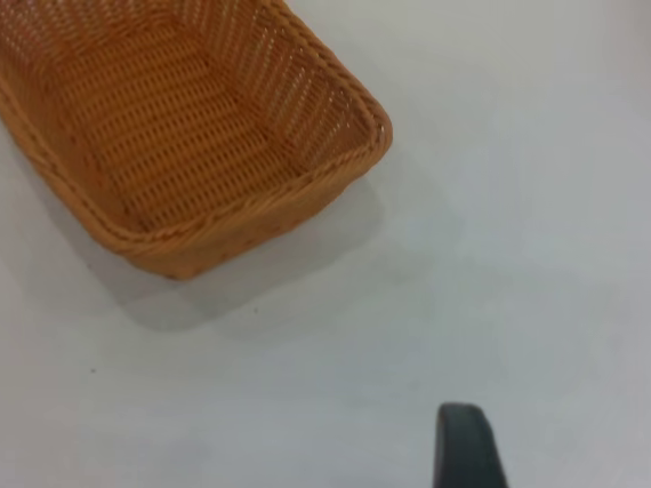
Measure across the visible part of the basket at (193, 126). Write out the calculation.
Actual size ≈ 22.3 cm
Opposite edges: (15, 139), (391, 139)
Size in the image = 391 - 15 = 376 px
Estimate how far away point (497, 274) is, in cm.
50.5
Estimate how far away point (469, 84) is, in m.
0.60
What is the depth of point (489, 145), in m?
0.57
